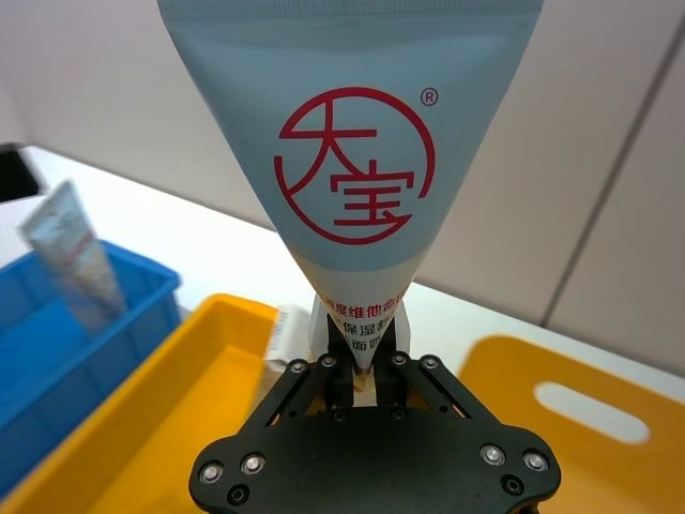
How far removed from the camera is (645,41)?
0.313 m

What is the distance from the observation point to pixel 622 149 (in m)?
0.360

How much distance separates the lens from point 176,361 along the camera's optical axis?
381 mm

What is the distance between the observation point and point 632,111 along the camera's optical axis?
0.341 metres

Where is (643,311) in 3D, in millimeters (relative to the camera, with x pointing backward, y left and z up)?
(-438, -315, -58)

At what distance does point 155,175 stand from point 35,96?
24.4 cm

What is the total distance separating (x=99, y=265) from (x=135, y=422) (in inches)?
5.97

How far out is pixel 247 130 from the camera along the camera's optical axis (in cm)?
9.1

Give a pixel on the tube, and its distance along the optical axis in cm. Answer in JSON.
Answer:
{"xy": [348, 162], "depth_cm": 9.1}

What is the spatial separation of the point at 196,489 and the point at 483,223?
42.3 centimetres

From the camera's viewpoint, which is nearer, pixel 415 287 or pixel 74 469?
pixel 74 469

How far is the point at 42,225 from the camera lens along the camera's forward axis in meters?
0.330

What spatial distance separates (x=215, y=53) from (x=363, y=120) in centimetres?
3.1

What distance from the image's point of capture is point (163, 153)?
63.7 cm

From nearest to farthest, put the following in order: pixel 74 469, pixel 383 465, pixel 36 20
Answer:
pixel 383 465
pixel 74 469
pixel 36 20

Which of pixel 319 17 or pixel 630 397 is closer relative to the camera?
pixel 319 17

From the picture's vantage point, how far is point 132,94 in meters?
0.592

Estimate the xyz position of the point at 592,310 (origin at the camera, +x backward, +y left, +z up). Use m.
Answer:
(-0.466, -0.277, -0.060)
